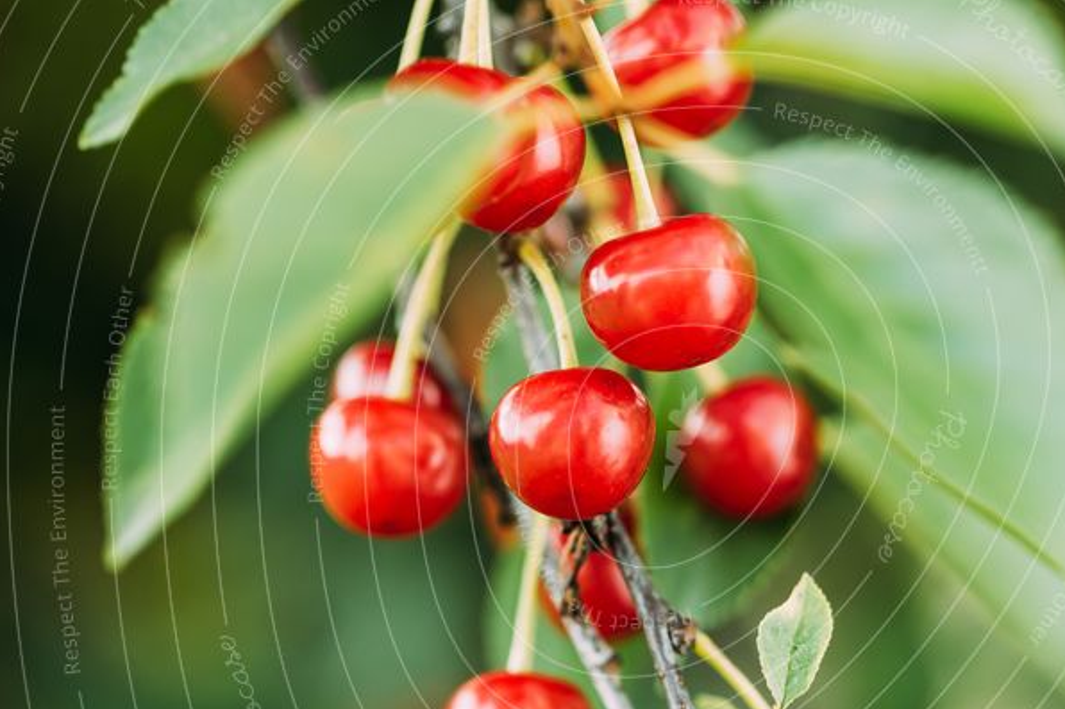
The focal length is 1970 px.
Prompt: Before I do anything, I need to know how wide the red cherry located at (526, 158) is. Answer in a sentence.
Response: I'd say 2.0 centimeters.

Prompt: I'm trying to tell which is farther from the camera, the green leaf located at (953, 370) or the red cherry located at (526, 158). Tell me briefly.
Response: The green leaf, by depth.

